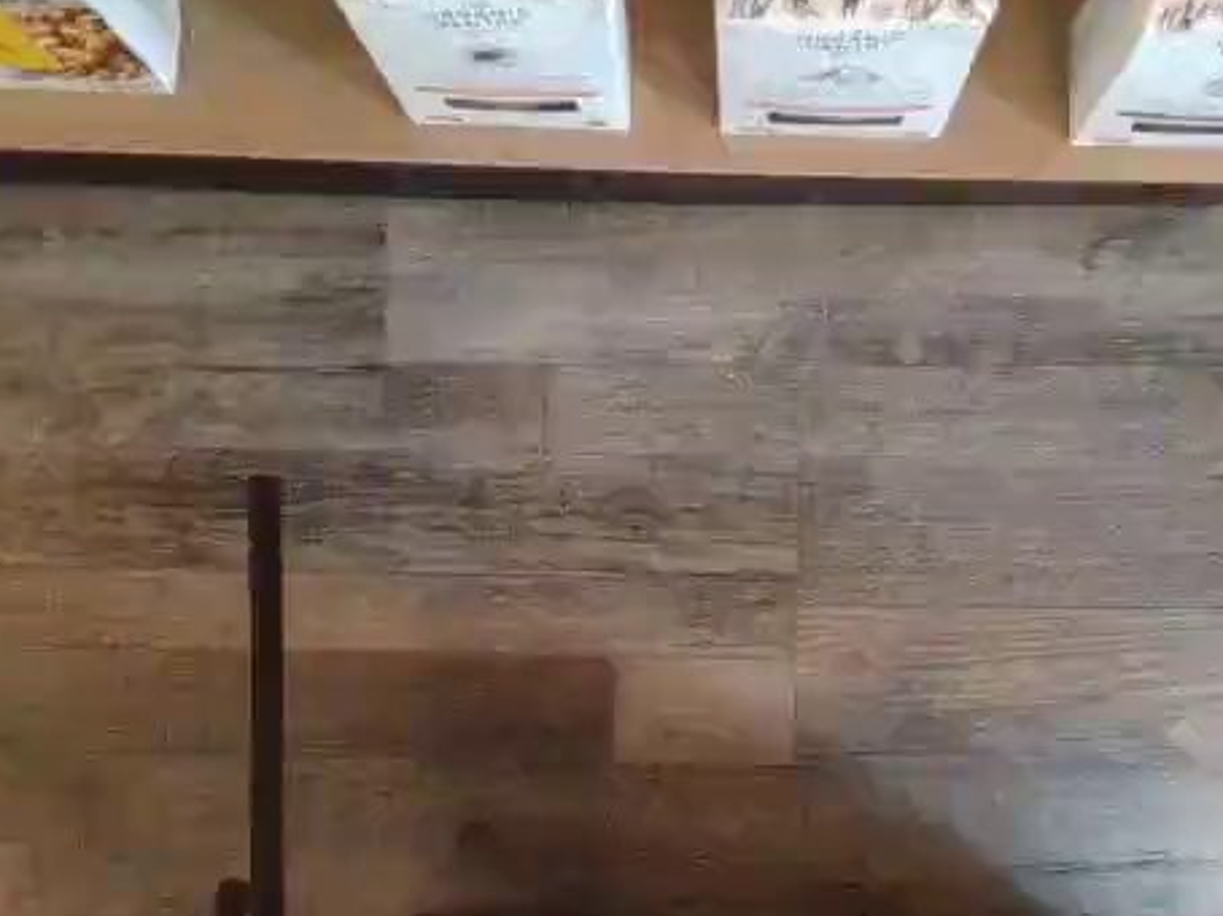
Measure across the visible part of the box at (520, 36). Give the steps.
Real size ≈ 12.5 cm
Edge pixels: (359, 36), (626, 36)
Size in pixels = 626 - 359 = 267 px
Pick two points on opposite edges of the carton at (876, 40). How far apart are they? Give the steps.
Real size ≈ 11.8 cm
Edge pixels: (720, 40), (981, 40)
Size in pixels = 981 - 720 = 261 px
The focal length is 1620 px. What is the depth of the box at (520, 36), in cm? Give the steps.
Depth = focal length × real size / size in pixels = 1620 × 12.5 / 267 = 75.8 cm
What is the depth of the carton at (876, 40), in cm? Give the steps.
Depth = focal length × real size / size in pixels = 1620 × 11.8 / 261 = 73.2 cm
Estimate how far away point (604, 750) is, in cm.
96.7
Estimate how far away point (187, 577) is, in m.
0.976
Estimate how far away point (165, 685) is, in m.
0.979
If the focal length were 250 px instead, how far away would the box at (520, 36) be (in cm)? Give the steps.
Depth = focal length × real size / size in pixels = 250 × 12.5 / 267 = 11.7 cm
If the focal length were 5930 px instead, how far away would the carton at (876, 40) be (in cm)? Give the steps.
Depth = focal length × real size / size in pixels = 5930 × 11.8 / 261 = 268.1 cm
